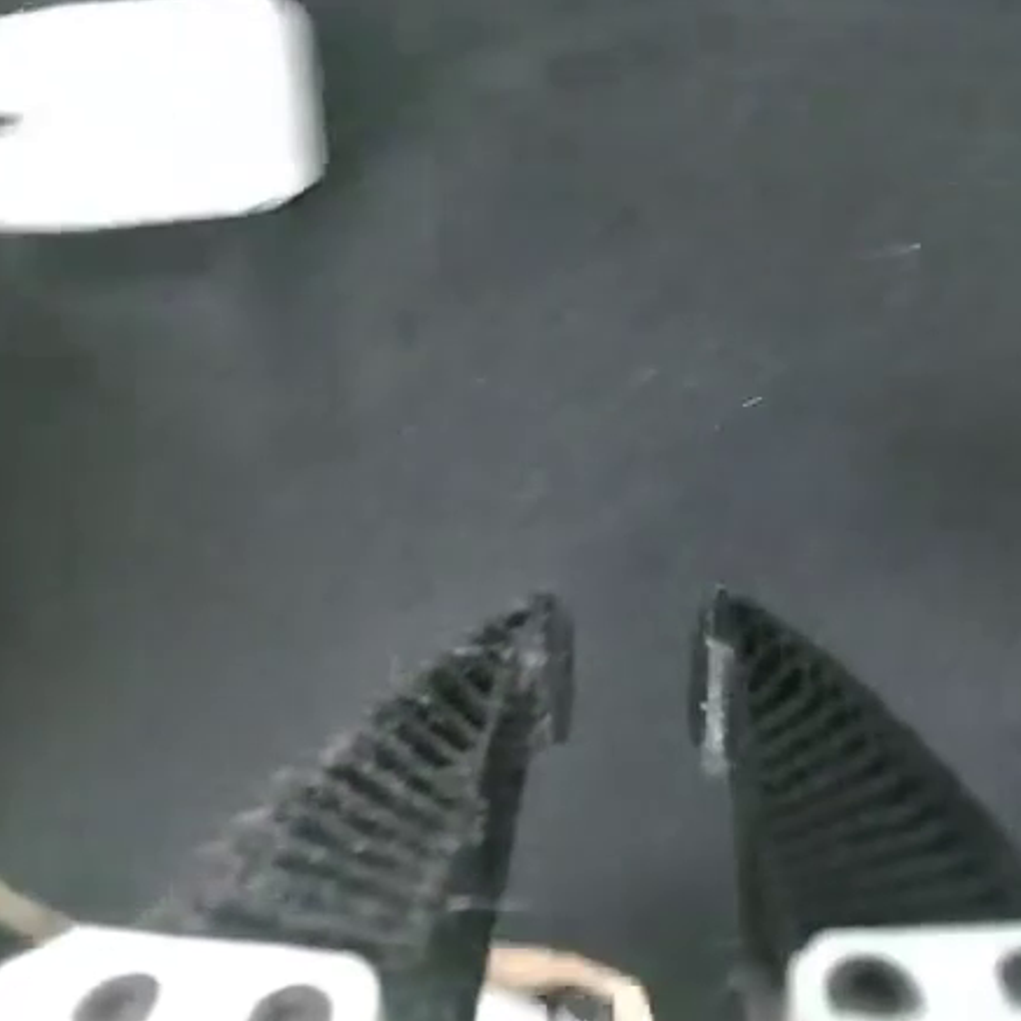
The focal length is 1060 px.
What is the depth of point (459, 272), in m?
0.193
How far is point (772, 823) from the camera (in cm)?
9.4
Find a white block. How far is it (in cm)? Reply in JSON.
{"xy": [134, 108], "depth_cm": 18.3}
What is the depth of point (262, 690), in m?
0.219
